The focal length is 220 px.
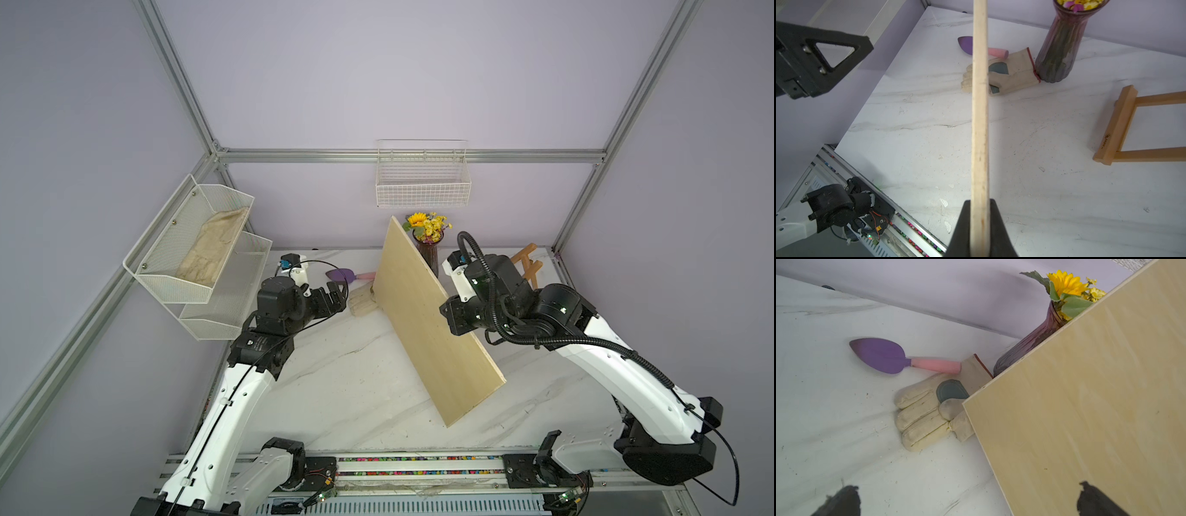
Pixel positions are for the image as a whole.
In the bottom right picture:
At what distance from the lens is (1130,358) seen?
0.20 m

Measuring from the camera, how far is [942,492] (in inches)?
14.35

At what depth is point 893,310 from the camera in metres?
0.49

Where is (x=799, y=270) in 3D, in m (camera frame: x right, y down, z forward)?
(-0.369, -0.225, 0.426)

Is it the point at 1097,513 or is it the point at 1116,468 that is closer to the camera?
the point at 1097,513

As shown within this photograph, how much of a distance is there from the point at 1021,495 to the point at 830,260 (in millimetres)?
527

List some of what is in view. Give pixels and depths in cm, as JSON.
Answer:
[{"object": "board", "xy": [1141, 418], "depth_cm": 20.8}]

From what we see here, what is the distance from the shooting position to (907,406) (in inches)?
15.34

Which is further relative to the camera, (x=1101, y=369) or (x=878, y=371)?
(x=878, y=371)

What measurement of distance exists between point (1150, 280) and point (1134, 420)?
11.6cm

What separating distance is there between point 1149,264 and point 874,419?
0.40 m

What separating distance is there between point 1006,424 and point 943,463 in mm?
150

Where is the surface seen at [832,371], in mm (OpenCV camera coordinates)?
(-253, -26, 369)

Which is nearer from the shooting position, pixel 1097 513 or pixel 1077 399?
pixel 1097 513

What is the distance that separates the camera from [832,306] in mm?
424

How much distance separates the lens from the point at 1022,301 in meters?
0.58

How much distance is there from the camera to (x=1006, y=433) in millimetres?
302

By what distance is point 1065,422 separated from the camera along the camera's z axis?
0.25 metres
